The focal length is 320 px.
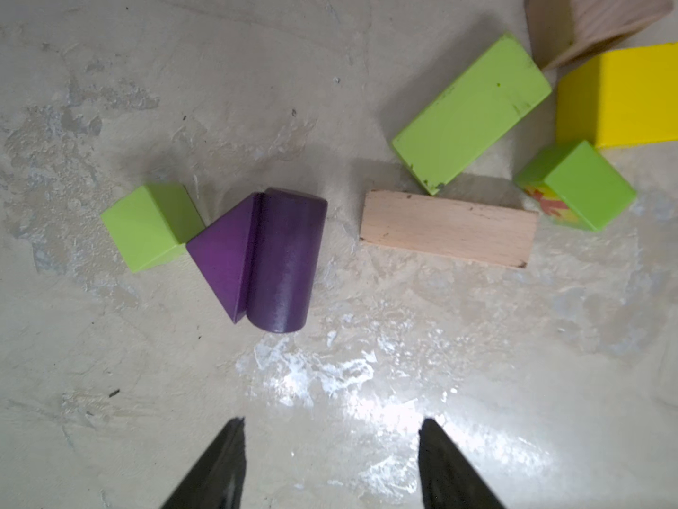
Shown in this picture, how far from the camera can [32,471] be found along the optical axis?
218mm

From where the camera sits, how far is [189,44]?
156mm

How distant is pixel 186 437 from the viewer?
19.7cm

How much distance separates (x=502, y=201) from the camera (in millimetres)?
151

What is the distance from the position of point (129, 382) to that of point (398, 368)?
16.4 cm

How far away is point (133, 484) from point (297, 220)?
209mm

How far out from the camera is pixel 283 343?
178 millimetres

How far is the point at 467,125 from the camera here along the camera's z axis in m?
0.132

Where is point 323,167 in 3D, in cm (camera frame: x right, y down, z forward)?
(-0.8, -4.1, 15.8)

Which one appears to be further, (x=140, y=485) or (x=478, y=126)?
(x=140, y=485)

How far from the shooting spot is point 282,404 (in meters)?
0.184

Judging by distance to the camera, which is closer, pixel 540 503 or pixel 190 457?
pixel 540 503

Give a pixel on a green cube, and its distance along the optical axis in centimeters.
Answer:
[574,183], 12.0 centimeters

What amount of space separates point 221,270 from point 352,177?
7.5 cm

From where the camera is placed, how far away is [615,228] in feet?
0.484

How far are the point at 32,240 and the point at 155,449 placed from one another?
14.2cm

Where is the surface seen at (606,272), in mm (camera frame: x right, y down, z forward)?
(125, 8, 151)

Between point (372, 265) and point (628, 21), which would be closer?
point (628, 21)
